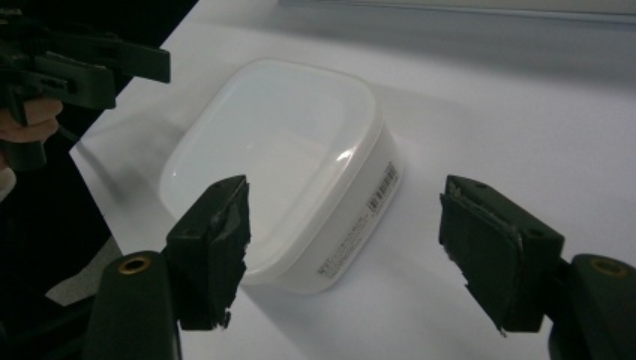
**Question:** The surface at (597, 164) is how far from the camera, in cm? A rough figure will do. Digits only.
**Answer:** 15

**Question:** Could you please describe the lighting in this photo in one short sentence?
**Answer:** The lighting is rather dim, with soft shadows on the white surface.

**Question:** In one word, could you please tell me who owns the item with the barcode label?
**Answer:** Unknown

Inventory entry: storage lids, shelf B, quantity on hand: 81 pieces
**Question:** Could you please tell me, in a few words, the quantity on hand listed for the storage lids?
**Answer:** 81 pieces

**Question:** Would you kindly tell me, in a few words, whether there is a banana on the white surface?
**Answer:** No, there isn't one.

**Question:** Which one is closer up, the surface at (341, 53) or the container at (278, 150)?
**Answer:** container at (278, 150)

